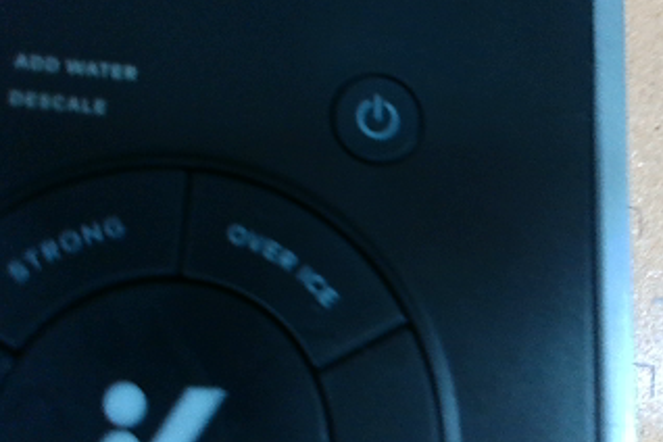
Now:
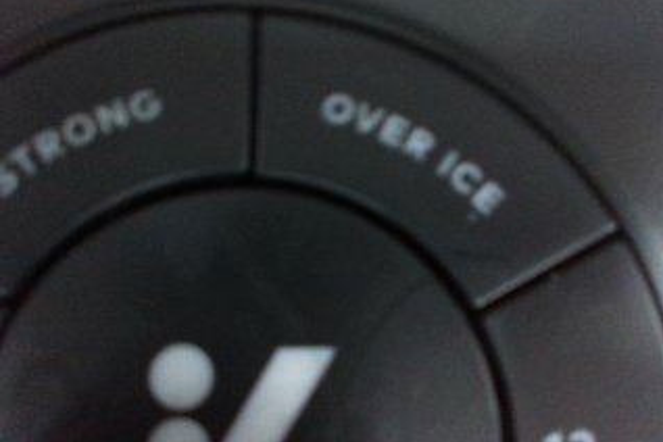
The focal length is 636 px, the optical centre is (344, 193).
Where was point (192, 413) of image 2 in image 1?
[131, 429]
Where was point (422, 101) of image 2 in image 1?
[292, 232]
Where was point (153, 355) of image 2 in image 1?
[105, 388]
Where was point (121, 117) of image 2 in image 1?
[98, 235]
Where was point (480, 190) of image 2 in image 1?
[323, 291]
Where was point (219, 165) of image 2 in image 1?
[159, 268]
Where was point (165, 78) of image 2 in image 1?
[128, 210]
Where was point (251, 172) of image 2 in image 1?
[180, 273]
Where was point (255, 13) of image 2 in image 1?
[189, 171]
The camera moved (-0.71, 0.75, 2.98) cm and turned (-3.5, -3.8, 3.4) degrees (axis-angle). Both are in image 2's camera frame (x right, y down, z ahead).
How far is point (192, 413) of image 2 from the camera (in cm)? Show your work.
Same point in image 1: (131, 429)
Lens distortion: small
Without the rotation = (131, 429) rotated by (3.5, 3.8, -3.4) degrees = (193, 392)
Parallax in y = 392 - 413 = -21 px
Pixels from centre = 392 - 193 = 199 px
Depth = (focal length * move down - pixels from centre * move ahead) / parallax = (636 * 0.75 - 199 * 2.98) / (-21) = (477 - 593.02) / (-21) = -116.02 / (-21) = 5.5 cm
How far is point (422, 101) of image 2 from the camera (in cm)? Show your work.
Same point in image 1: (292, 232)
Lens distortion: small
Without the rotation = (292, 232) rotated by (3.5, 3.8, -3.4) degrees = (336, 195)
Parallax in y = 195 - 101 = 94 px
Pixels from centre = 195 - 193 = 2 px
Depth = (focal length * move down - pixels from centre * move ahead) / parallax = (636 * 0.75 - 2 * 2.98) / 94 = (477 - 5.96) / 94 = 471.04 / 94 = 5.0 cm
